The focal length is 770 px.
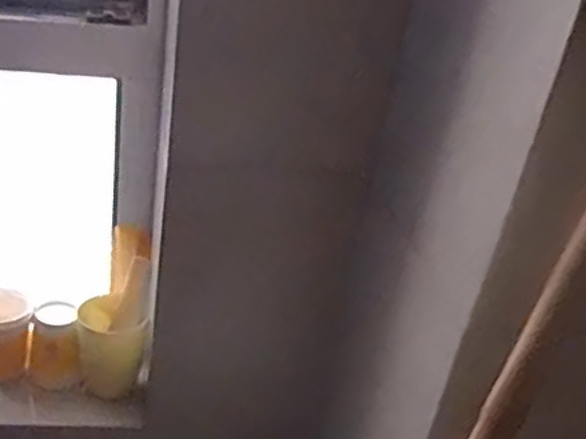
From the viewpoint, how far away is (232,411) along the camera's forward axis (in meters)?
0.80

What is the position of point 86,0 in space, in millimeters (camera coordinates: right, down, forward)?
(-180, -190, 673)

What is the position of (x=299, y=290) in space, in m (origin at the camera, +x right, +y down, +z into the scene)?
(0.006, 0.070, 0.769)

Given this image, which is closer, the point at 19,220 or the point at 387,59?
the point at 387,59

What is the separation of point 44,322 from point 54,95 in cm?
22.4

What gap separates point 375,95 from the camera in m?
0.69

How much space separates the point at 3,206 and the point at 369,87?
366mm

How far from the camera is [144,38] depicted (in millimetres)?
698

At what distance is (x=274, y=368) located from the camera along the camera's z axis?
792mm

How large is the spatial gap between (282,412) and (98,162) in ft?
1.05

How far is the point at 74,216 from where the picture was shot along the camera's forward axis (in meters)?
0.77

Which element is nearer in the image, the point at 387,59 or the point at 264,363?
the point at 387,59

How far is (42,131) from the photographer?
0.72 m

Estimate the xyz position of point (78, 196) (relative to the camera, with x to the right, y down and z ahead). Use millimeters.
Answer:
(-216, -24, 761)

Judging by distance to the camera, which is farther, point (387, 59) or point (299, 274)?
point (299, 274)

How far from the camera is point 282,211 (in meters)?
0.74

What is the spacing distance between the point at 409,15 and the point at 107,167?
1.018 feet

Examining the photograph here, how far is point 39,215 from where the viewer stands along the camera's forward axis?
75.6 centimetres

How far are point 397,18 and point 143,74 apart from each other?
22.7 cm

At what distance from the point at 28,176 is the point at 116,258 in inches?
4.78

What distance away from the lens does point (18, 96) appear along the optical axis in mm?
691
